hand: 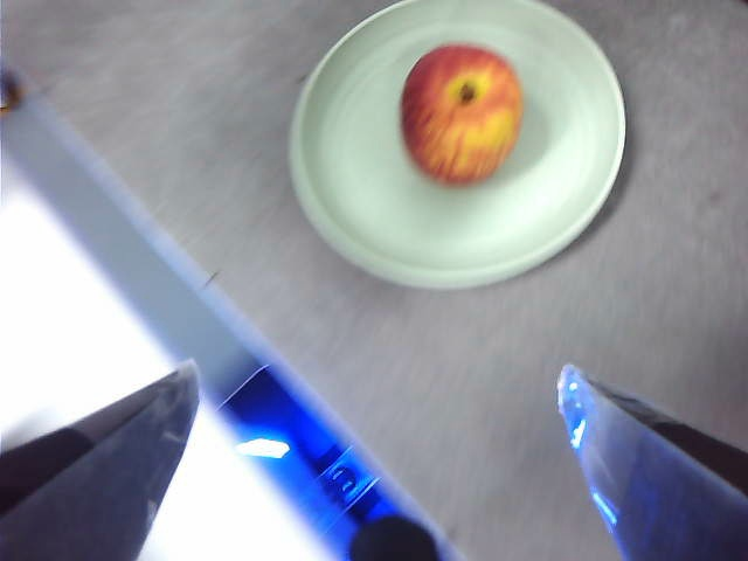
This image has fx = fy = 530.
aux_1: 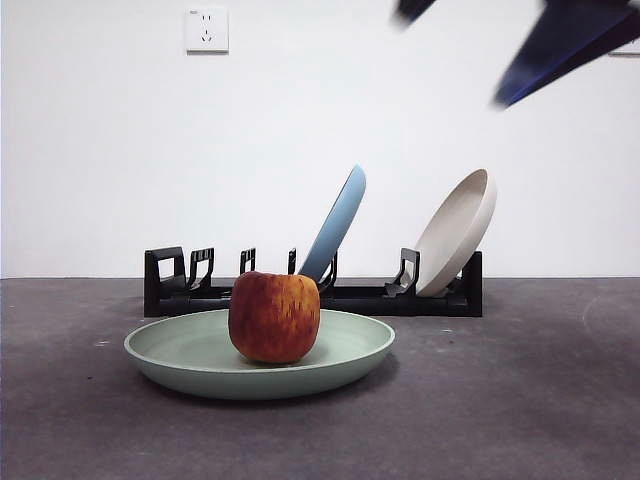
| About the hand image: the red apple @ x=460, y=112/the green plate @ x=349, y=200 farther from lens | The green plate. |
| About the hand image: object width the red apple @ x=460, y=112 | 64 millimetres. |
